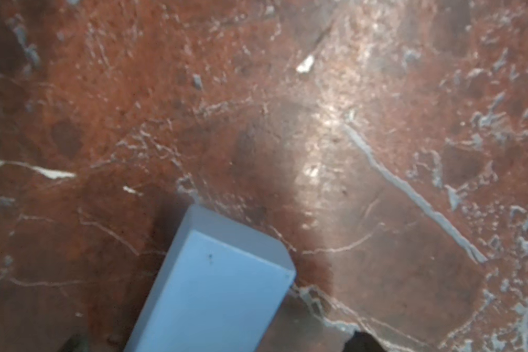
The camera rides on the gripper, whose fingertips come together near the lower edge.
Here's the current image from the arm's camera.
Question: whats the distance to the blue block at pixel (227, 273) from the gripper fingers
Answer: 2.6 cm.

